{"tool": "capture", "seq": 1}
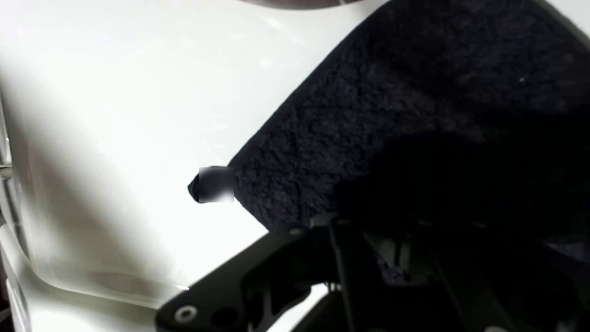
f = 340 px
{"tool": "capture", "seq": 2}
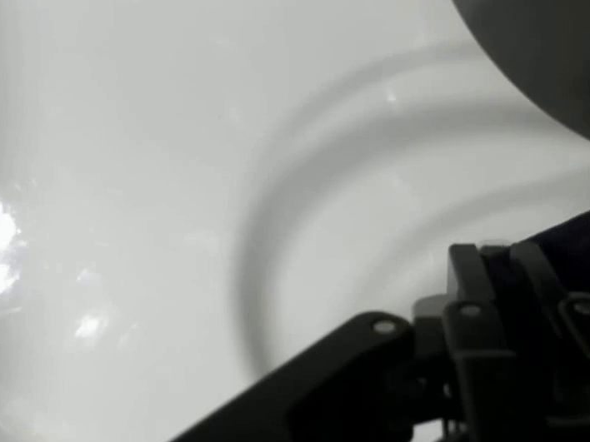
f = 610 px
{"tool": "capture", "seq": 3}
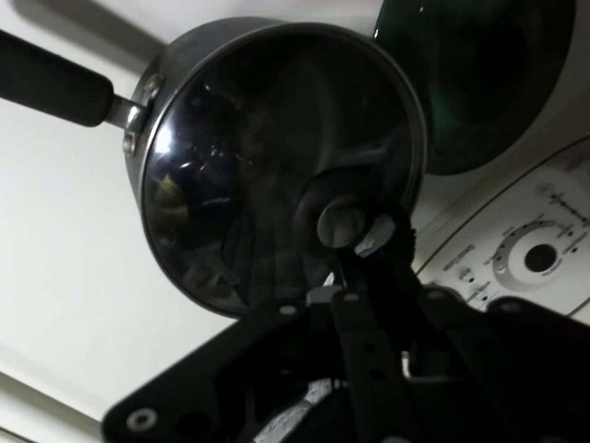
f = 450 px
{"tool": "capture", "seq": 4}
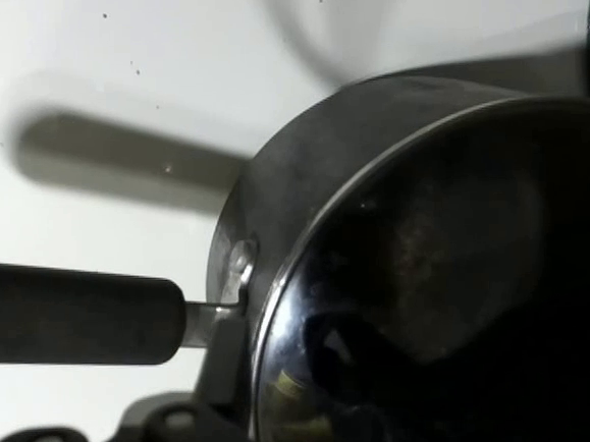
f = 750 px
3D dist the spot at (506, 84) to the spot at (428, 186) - 6.2 centimetres
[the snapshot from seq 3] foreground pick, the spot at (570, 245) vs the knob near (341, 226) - the knob near (341, 226)
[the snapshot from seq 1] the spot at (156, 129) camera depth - 19.4 centimetres
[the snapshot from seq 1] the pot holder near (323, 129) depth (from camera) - 16.5 centimetres
